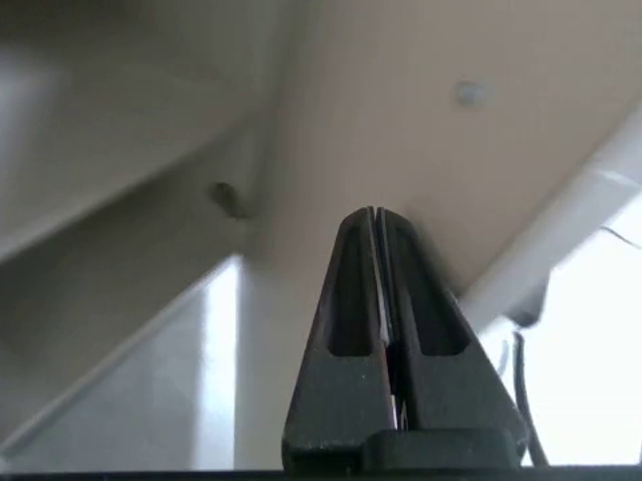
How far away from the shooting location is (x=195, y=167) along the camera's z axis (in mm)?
623

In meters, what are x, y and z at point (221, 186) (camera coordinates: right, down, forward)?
(-0.139, -0.076, 0.621)

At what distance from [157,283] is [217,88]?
29.4cm

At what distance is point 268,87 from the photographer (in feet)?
1.604

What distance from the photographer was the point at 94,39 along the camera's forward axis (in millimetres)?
510

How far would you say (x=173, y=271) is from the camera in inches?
25.98

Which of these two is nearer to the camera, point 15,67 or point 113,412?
point 15,67

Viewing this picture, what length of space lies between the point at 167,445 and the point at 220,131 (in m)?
0.458

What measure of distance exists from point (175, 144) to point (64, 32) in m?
0.206

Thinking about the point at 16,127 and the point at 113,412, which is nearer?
the point at 16,127

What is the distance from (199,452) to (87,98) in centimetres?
49.9

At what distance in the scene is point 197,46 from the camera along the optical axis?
0.507m

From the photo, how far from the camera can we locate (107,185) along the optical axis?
394mm

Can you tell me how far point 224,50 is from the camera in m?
0.492

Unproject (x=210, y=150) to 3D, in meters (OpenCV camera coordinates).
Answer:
(-0.144, -0.118, 0.580)

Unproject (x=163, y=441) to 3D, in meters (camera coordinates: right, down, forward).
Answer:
(-0.226, 0.290, 0.634)

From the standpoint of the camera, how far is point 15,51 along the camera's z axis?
46.3 centimetres

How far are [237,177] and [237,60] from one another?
15.4 cm

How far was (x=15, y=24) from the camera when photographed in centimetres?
49.1

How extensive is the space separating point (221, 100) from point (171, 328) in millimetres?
406

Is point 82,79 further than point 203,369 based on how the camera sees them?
No
